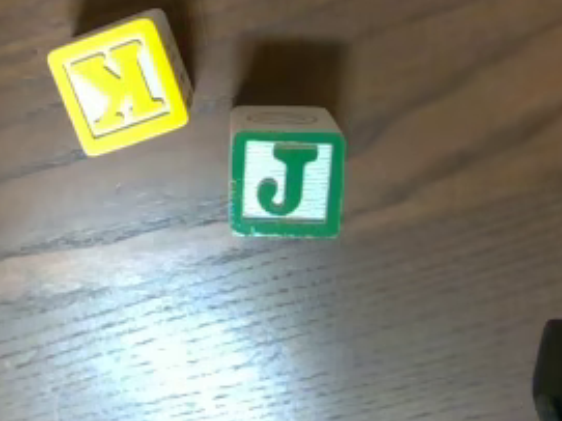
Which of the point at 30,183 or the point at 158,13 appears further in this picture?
the point at 30,183

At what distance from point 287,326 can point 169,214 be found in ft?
0.184

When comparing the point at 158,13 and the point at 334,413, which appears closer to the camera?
the point at 158,13

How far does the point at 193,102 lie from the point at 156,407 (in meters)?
0.112

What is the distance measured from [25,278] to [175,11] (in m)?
0.103

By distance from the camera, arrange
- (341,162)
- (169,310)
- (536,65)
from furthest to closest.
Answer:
(169,310)
(536,65)
(341,162)

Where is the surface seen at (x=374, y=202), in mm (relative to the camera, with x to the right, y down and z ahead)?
(28, -3, 220)

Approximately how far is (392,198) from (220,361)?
81 mm

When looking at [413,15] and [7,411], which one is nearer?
[413,15]

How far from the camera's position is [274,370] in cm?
24.0

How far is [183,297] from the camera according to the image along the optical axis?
0.228m

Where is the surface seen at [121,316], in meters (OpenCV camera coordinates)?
(-0.055, 0.036, 0.228)

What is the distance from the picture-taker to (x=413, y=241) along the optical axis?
8.91 inches

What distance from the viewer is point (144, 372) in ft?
0.778

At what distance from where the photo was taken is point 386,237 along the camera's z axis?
0.225 m

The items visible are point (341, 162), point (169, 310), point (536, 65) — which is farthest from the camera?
point (169, 310)

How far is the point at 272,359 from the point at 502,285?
0.080 metres

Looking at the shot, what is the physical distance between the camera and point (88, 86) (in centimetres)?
16.9

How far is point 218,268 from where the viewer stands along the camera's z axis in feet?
0.737

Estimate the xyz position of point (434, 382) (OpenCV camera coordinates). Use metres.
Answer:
(0.051, 0.058, 0.246)

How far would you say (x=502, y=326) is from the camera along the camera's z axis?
0.787 ft

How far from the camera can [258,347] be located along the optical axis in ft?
0.776

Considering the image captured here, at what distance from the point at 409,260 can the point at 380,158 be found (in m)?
0.036
